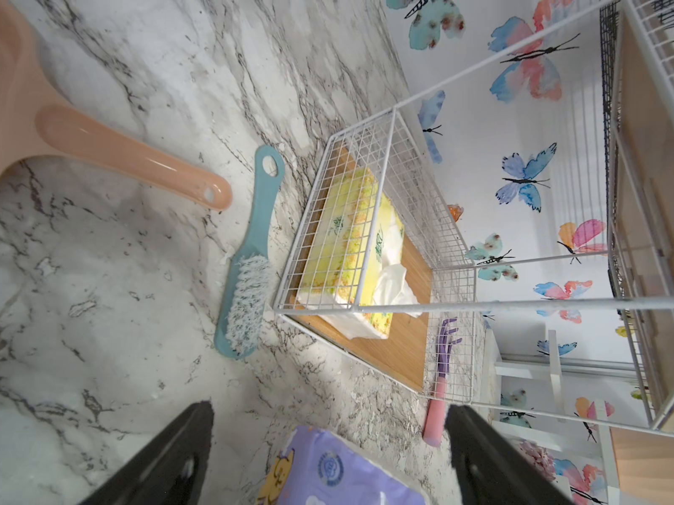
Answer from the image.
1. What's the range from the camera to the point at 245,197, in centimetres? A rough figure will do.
22
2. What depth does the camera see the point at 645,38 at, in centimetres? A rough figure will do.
16
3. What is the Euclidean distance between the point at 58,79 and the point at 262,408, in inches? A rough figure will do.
9
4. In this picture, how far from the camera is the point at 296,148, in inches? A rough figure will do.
11
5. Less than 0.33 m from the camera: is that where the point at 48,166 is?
Yes
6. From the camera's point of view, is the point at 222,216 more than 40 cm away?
No
